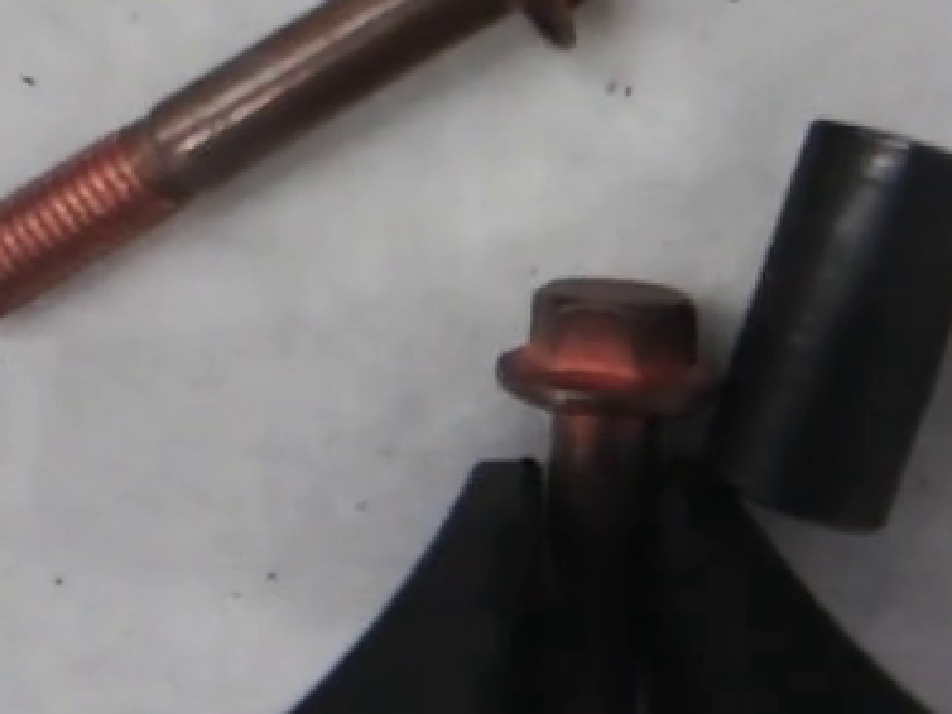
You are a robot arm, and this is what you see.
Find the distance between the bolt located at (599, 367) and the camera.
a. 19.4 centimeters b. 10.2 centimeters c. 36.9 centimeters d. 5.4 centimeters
b
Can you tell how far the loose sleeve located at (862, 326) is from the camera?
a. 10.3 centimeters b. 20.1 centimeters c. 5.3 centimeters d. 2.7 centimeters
a
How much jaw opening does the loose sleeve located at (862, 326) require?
1.7 centimeters
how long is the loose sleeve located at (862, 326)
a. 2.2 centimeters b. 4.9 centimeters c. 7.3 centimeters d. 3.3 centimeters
d
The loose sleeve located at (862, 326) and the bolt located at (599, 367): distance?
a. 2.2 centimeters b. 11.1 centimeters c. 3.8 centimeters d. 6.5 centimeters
a
